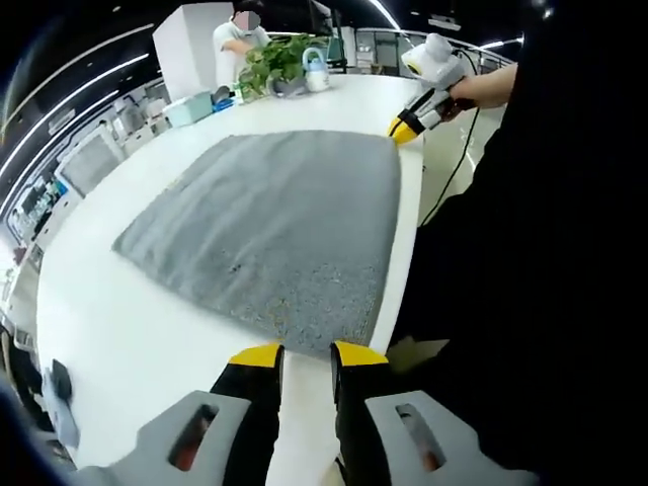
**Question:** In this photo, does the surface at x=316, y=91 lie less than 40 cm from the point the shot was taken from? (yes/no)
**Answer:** no

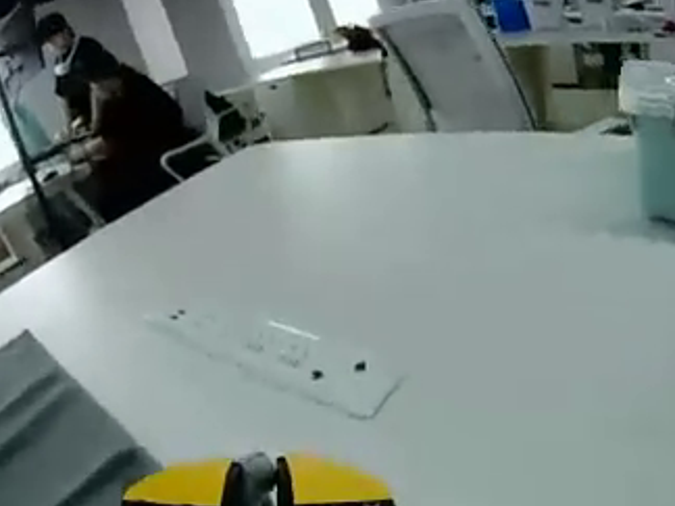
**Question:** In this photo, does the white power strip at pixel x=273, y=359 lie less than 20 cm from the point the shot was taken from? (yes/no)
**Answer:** no

